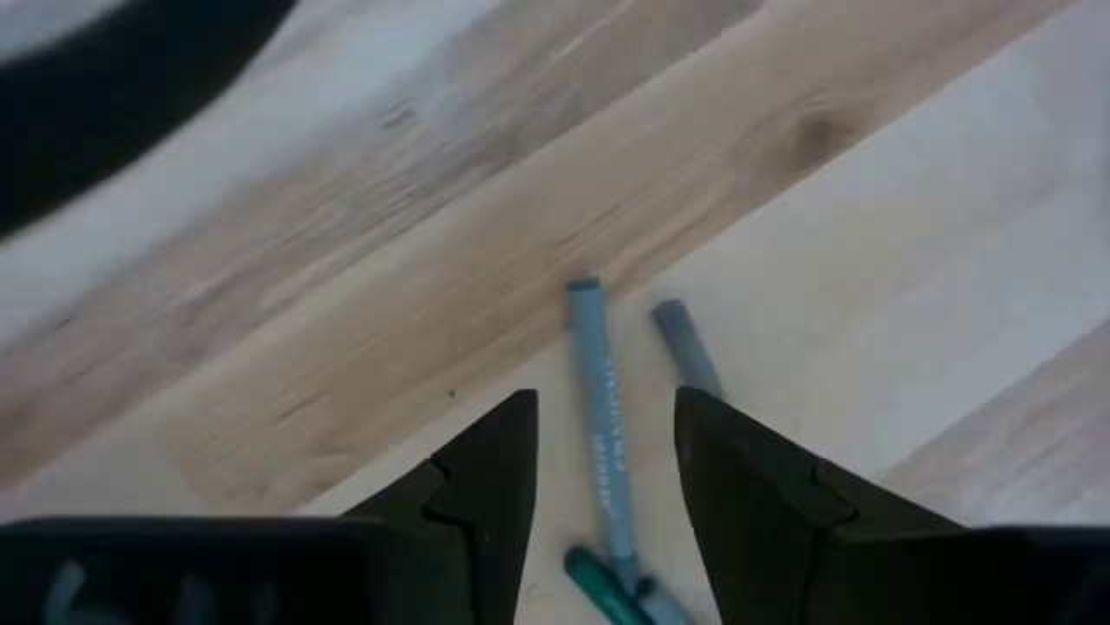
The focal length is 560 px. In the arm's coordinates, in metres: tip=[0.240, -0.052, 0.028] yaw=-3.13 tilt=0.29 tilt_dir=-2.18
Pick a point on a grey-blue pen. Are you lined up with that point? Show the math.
Grey-blue pen: pixel (595, 363)
Spot straight below the gripper: (572, 373)
Error right in the picture ≈ 0.006 m
Error up in the picture ≈ 0.003 m
Picture right, in the arm's axes = (cos(yaw), sin(yaw)) = (cos(-3.13), sin(-3.13)) = (-1.000, -0.012)
Picture up, in the arm's axes = (-sin(yaw), cos(yaw)) = (0.012, -1.000)
Move = error right × picture right + error up × picture up = 0.006 × (-1.000, -0.012) + 0.003 × (0.012, -1.000) = (-0.006, -0.003) m
Goal = tip + move = (0.240, -0.052) + (-0.006, -0.003) = (0.234, -0.055) m
Distance to move = √((-0.006)² + (-0.003)²) = 0.007 m
Lined up (within 0.02 m)? 0.007 < 0.02, so yes
